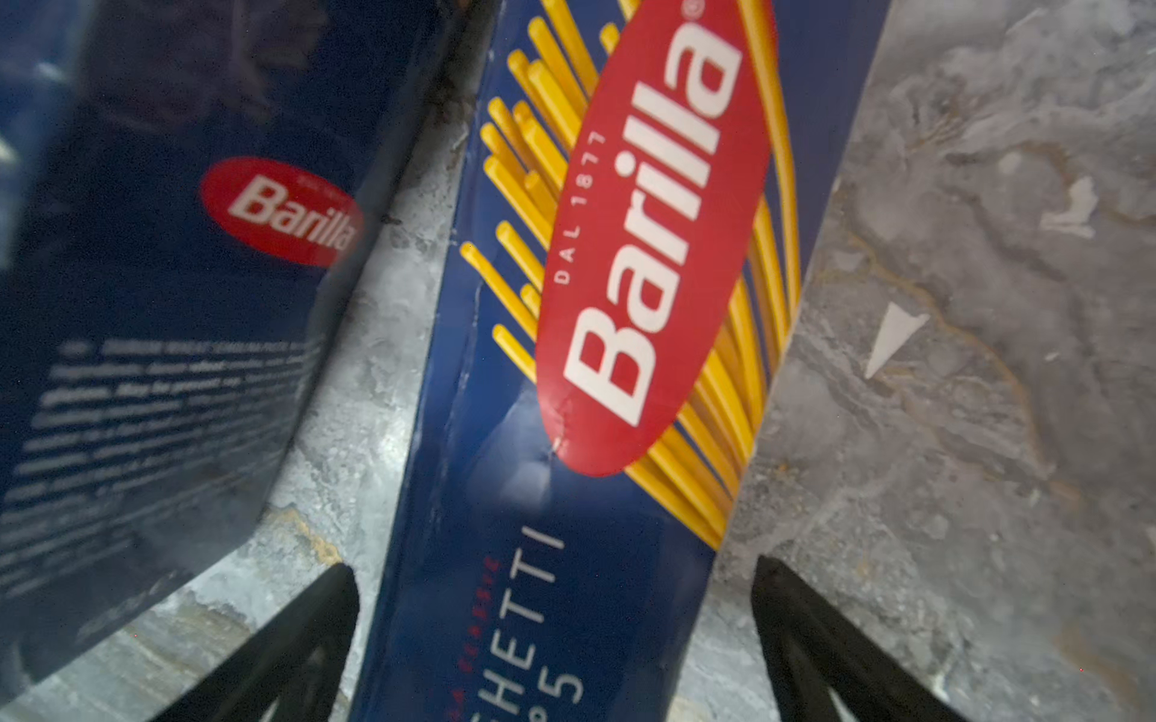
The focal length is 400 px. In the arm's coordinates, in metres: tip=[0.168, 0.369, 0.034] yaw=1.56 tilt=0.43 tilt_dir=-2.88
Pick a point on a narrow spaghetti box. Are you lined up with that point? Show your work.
Narrow spaghetti box: at (664, 121)
Where the gripper would land: (545, 584)
Gap right in the image ≈ 0.023 m
Gap up in the image ≈ 0.087 m
Image right, in the arm's axes = (cos(yaw), sin(yaw)) = (cos(1.56), sin(1.56)) = (0.011, 1.000)
Image up, in the arm's axes = (-sin(yaw), cos(yaw)) = (-1.000, 0.011)
Move = gap right * image right + gap up * image up = 0.023 * (0.011, 1.000) + 0.087 * (-1.000, 0.011) = (-0.087, 0.024) m
Target = tip + move = (0.168, 0.369) + (-0.087, 0.024) = (0.081, 0.393) m
Length of the move = sqrt((-0.087)^2 + 0.024^2) = 0.090 m
Lined up (within 0.02 m)? 0.090 >= 0.02, so no
